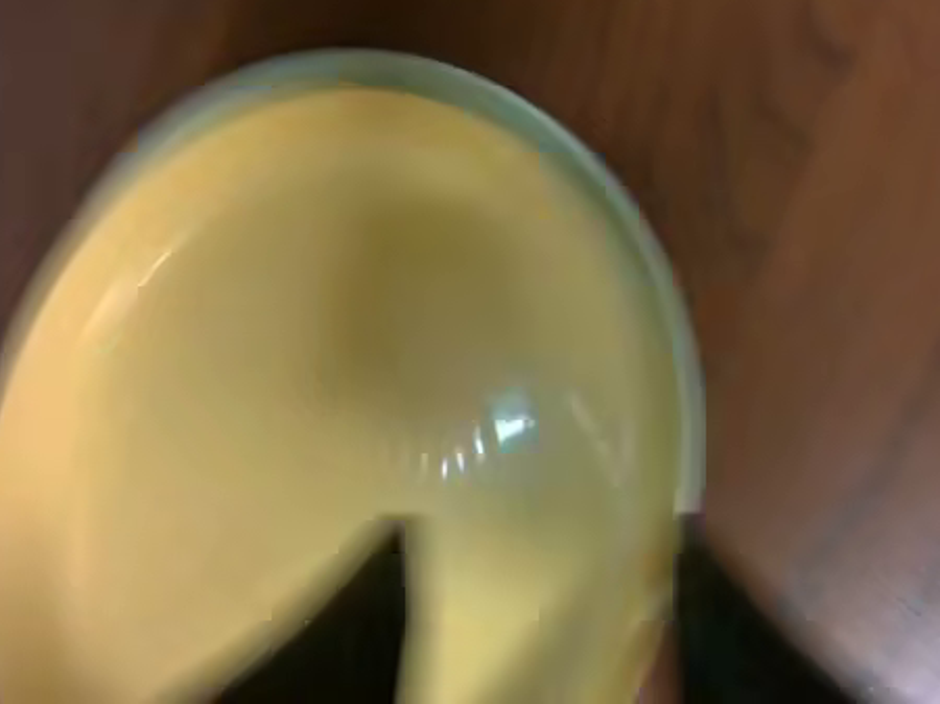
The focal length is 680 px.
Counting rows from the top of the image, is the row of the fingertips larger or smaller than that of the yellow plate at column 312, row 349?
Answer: larger
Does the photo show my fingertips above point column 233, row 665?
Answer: yes
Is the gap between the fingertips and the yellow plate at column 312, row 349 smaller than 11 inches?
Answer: yes
